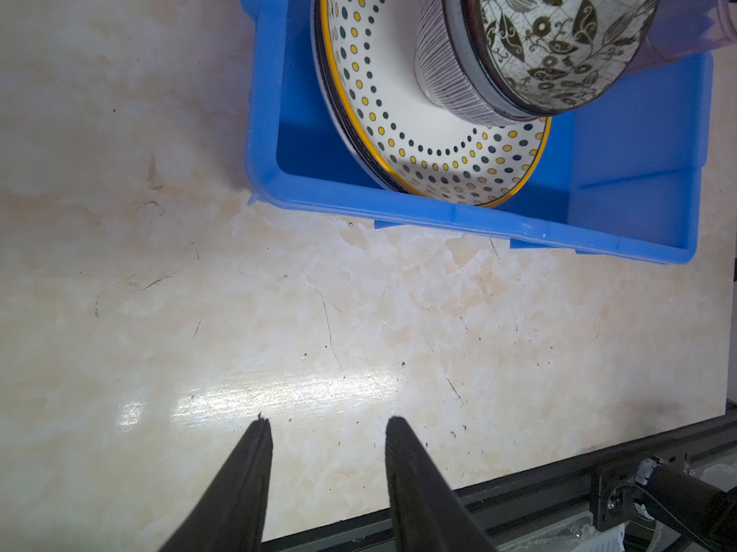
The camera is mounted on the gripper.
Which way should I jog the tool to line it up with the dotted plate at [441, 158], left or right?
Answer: Right
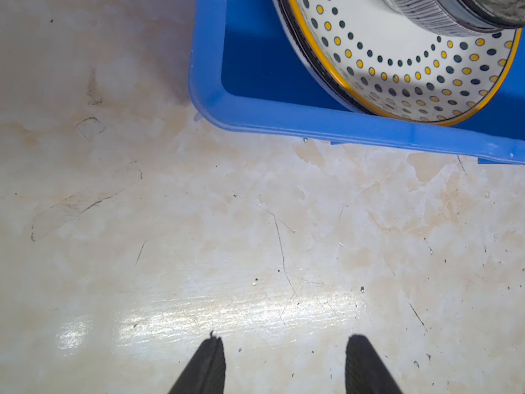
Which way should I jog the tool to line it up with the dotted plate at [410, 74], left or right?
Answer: Right
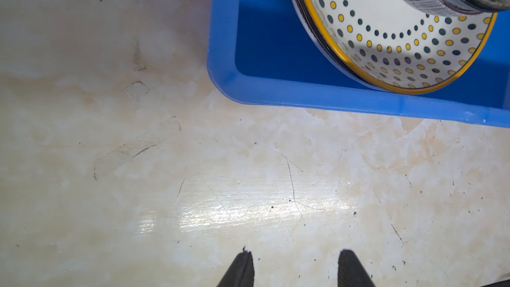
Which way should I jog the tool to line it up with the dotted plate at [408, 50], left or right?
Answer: Right
